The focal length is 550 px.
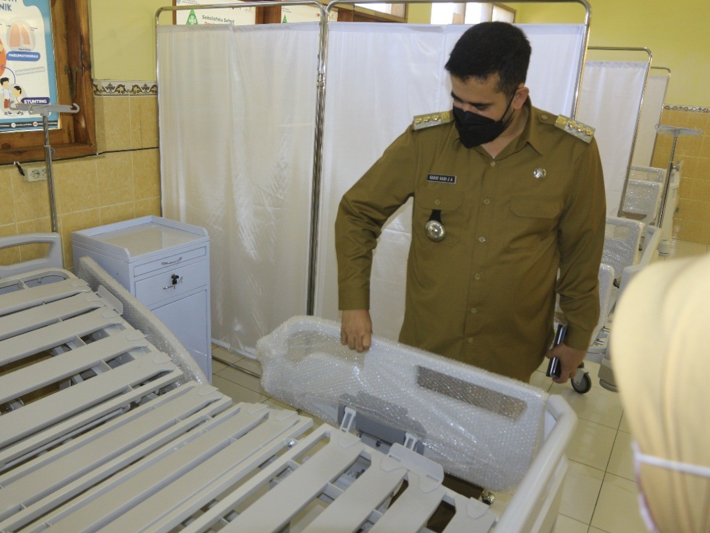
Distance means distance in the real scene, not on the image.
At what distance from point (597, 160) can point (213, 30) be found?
222 cm

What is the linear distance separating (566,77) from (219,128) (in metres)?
1.87

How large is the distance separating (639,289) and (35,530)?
4.75ft

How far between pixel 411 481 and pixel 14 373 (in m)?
1.41

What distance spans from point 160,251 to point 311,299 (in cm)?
81

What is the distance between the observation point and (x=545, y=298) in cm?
177

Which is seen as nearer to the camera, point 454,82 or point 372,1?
point 454,82

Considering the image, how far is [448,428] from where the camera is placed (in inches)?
59.6

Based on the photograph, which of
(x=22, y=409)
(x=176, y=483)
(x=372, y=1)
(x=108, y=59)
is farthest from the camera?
(x=108, y=59)

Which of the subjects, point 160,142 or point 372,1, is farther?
point 160,142

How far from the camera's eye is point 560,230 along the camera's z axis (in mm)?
1714

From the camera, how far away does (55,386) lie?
2792 mm

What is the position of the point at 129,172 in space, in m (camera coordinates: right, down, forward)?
(-1.34, -0.56, 3.24)

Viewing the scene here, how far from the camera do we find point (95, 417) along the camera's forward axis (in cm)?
180

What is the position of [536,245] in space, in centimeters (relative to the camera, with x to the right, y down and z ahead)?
(54, -6, 168)

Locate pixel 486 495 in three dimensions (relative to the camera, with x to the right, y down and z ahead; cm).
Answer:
(50, 87, 212)

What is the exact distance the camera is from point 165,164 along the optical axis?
3403 millimetres

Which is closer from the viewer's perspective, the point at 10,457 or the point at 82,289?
the point at 10,457

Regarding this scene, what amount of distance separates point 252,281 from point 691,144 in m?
6.54

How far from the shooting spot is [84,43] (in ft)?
9.28

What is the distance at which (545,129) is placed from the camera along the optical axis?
1668 millimetres

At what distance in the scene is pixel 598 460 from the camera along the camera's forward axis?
2807mm

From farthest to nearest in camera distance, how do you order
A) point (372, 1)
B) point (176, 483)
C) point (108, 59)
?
point (108, 59) > point (372, 1) > point (176, 483)
